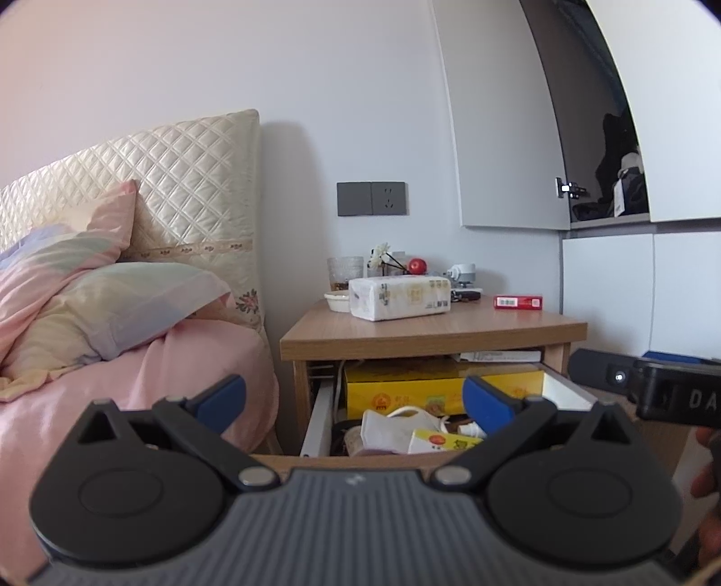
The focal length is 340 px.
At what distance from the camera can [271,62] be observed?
73.5 cm

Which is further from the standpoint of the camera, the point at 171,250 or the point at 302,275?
the point at 302,275

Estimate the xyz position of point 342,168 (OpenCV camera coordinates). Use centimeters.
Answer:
(-3.9, -32.7, 78.6)

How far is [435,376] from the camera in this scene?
399 mm

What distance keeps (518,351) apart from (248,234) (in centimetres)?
56.8

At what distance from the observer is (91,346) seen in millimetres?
306

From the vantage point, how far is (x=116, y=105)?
0.701 meters

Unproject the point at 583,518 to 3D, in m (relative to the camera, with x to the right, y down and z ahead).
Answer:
(0.037, 0.036, 0.036)

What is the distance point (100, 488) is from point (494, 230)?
911 millimetres

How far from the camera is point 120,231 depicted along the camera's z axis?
56.5cm

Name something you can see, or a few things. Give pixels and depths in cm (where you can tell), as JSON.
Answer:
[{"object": "pulled-out white-walled drawer", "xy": [566, 388]}, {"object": "red flat pack", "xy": [517, 302], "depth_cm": 50.9}, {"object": "light wooden bedside counter", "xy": [433, 336], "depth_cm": 37.0}, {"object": "soft white tissue pack", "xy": [400, 298], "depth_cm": 46.8}]

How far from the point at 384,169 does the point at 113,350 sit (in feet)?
2.325

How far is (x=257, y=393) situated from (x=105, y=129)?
94.2cm

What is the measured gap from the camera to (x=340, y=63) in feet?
2.453

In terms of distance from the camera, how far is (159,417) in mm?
75

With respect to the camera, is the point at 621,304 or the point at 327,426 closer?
the point at 327,426

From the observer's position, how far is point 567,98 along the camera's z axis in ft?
2.470
